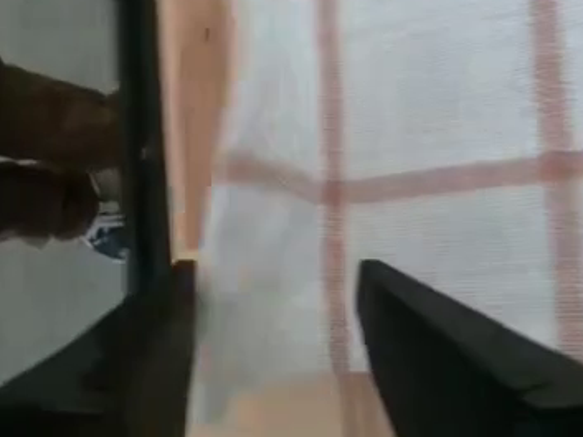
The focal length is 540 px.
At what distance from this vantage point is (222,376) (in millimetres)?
171

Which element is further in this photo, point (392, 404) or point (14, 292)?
point (14, 292)

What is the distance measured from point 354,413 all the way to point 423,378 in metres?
0.08

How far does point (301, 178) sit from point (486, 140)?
0.05m

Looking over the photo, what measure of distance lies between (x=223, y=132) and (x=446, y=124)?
0.07m

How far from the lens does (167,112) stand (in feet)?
0.61

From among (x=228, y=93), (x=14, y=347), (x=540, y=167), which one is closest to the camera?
(x=540, y=167)

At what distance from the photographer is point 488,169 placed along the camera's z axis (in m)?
0.14

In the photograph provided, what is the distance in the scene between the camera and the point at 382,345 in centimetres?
9.6

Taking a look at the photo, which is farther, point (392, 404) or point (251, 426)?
point (251, 426)

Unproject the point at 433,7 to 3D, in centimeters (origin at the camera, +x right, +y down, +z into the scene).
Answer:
(3.9, -5.9, 15.0)

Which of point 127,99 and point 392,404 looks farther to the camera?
point 127,99

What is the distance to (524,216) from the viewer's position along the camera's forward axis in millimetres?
139

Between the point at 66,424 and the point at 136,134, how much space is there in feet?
0.52

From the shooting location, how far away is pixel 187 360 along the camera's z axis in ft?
0.30

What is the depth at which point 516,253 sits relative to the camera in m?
0.14

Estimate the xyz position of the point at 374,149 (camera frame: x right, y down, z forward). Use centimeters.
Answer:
(2.3, -2.0, 15.5)

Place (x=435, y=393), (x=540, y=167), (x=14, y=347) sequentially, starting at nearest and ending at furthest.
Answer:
(x=435, y=393) → (x=540, y=167) → (x=14, y=347)

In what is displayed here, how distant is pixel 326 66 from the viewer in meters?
0.16

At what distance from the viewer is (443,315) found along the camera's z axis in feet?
0.27

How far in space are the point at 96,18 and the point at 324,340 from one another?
1.08m

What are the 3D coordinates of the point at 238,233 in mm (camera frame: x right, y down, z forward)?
(-17, 5, 171)

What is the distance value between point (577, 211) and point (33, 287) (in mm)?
1126
